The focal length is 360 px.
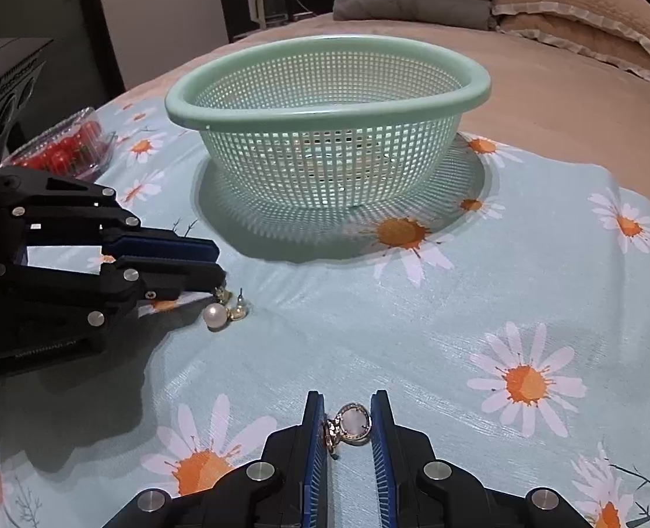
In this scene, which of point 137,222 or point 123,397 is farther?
point 137,222

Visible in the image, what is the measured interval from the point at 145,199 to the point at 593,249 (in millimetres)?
307

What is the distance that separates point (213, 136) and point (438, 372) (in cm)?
15.4

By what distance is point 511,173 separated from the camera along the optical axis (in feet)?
0.74

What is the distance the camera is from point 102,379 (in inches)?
5.61

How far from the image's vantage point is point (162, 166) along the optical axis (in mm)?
286

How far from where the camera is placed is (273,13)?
147.7cm

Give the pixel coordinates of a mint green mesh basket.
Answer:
(330, 101)

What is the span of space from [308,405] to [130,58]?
2088 mm

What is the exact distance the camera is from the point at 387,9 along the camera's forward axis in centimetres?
106.4

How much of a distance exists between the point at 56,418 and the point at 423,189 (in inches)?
9.87

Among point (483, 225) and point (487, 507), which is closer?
point (487, 507)

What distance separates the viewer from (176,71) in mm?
745

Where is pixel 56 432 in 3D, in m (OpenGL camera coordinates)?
(-0.132, -0.075, -0.123)

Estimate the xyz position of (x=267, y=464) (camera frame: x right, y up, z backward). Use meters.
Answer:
(-0.014, -0.046, -0.073)

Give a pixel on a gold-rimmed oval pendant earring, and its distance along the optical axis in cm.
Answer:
(354, 425), 11.7 cm

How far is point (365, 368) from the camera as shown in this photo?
13.8cm

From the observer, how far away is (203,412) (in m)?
0.13

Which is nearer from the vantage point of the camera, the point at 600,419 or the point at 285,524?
the point at 285,524
